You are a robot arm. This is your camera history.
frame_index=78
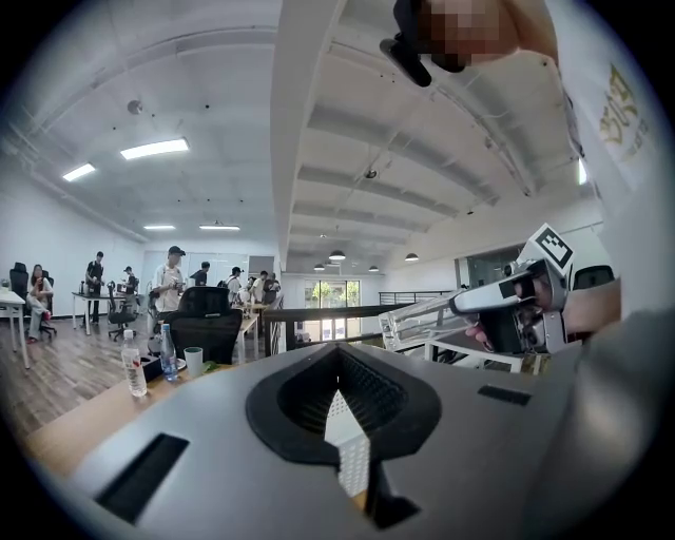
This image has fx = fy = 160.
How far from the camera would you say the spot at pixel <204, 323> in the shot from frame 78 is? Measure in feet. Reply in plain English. About 2.4 feet.
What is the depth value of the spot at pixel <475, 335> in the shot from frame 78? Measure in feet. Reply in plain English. Close to 0.6 feet.
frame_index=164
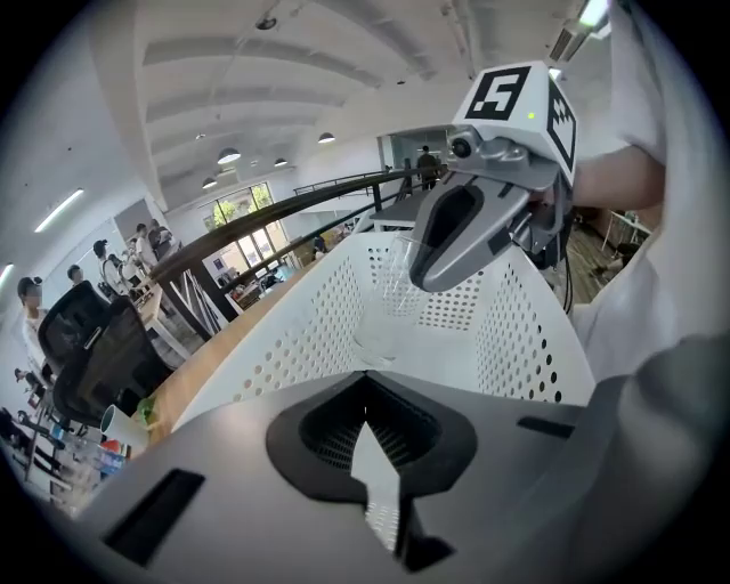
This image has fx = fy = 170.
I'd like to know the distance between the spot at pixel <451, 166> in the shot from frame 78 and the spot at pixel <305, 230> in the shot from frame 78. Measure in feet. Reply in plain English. 14.8 feet
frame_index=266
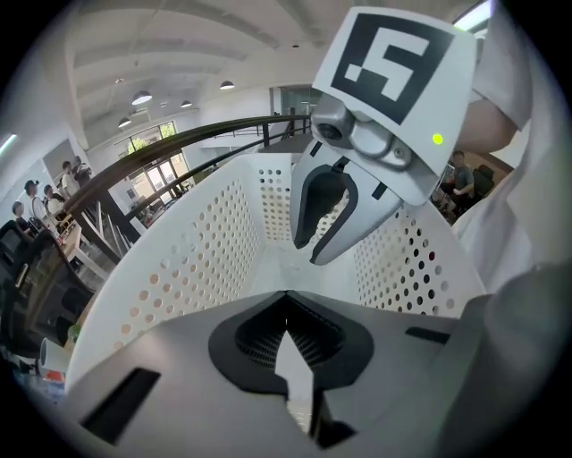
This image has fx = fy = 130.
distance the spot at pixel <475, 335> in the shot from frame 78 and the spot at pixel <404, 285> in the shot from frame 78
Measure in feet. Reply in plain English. My estimate is 21.3 feet.
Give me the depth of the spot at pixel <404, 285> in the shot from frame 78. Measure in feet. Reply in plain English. Roughly 20.0 feet from the viewpoint.
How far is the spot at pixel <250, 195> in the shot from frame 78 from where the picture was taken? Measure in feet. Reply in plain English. It's about 12.2 feet away.
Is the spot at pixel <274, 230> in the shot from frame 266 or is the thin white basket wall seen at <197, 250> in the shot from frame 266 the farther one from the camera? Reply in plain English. The spot at pixel <274, 230> in the shot from frame 266 is the farther one.
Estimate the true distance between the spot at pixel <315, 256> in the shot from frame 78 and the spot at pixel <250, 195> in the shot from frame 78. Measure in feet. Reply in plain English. Looks like 10.2 feet.
